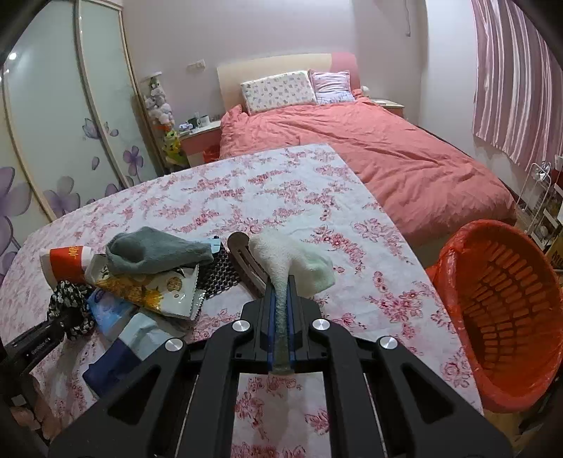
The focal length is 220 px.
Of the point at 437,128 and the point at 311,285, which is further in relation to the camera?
the point at 437,128

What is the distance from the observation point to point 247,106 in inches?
67.84

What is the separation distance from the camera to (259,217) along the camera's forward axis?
27.5 centimetres

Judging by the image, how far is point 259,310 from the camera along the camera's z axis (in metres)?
0.092

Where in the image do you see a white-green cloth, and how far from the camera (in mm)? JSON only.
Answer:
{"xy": [292, 264], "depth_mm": 122}

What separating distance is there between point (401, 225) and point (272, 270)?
60.0 centimetres

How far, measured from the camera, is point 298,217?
26.5 centimetres

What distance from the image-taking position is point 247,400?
123 mm

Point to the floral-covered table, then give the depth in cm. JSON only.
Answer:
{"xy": [267, 183], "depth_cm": 33.4}

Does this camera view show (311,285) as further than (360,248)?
No

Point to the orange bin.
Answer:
(507, 310)

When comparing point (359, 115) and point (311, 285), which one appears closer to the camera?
point (311, 285)

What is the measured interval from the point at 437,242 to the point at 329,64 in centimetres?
208.8

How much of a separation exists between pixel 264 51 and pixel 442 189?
80.48 inches

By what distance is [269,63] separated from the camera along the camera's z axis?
167.2cm

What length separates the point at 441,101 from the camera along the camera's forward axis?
71.30 inches

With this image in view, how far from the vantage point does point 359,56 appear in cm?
175.2

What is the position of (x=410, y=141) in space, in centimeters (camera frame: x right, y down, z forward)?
(75.6, -51.5, 103.9)

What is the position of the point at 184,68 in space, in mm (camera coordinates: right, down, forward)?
(-967, -1607, 1575)

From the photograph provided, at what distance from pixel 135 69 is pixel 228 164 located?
2.304 meters
